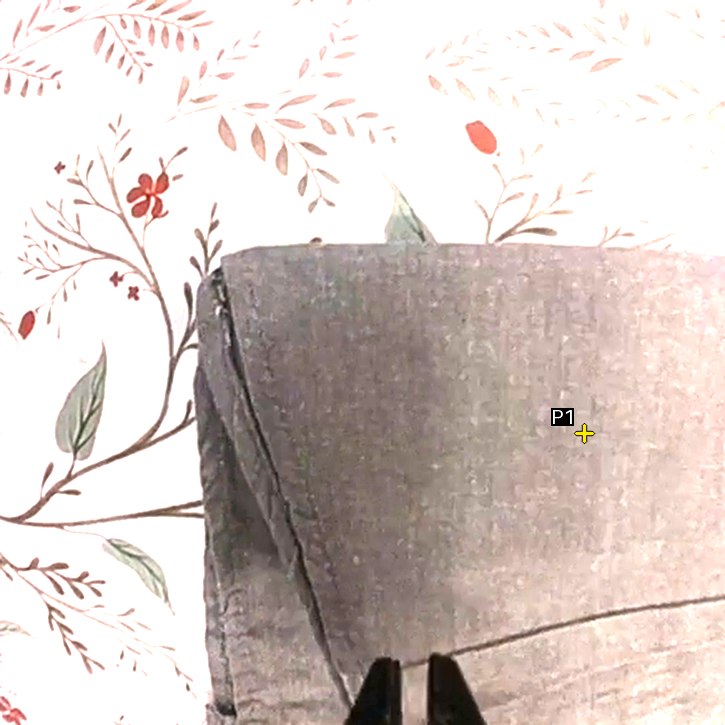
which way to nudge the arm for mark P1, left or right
Right
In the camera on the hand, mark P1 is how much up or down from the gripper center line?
Up 0.026 m
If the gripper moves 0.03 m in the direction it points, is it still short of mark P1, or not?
Yes
